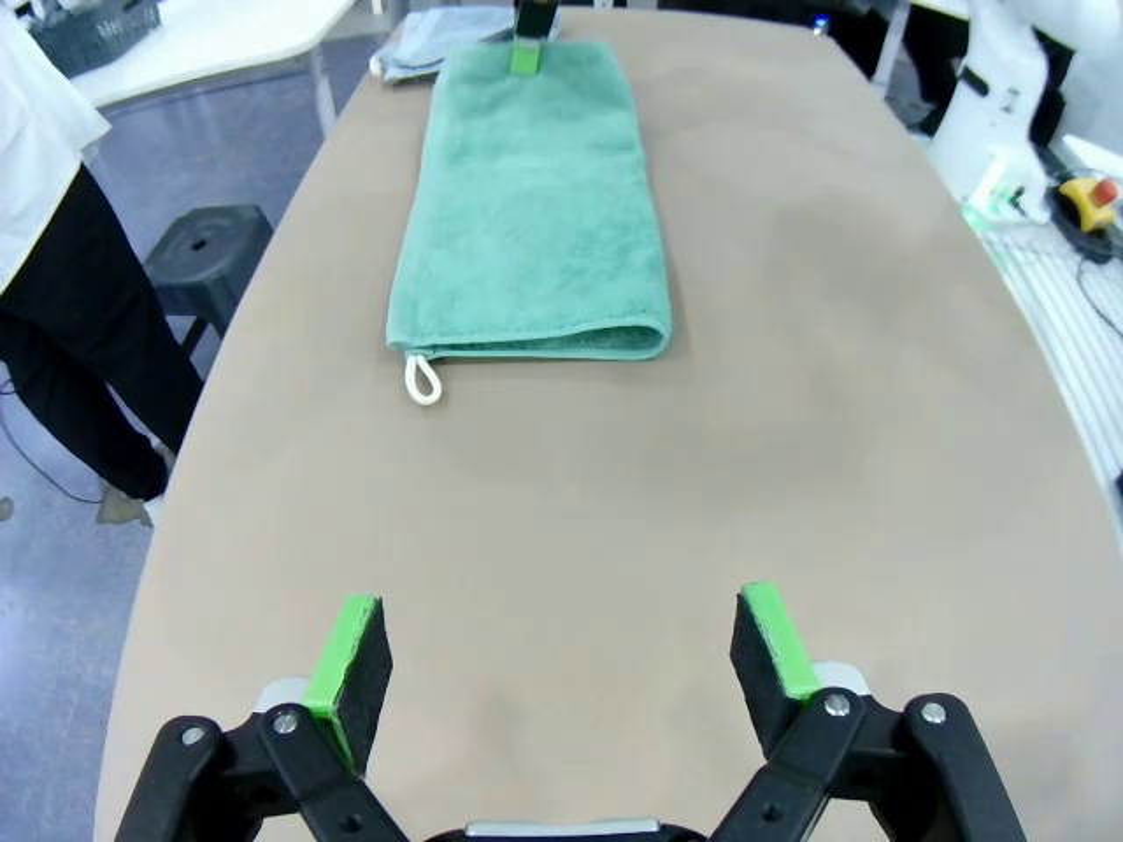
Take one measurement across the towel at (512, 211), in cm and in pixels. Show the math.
Physical size ≈ 17.1 cm
Edge pixels: (406, 233), (646, 185)
Apparent size = √((646 − 406)² + (233 − 185)²) = 245 px
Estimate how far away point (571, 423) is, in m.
0.347
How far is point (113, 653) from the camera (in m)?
1.094
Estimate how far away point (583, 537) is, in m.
0.309
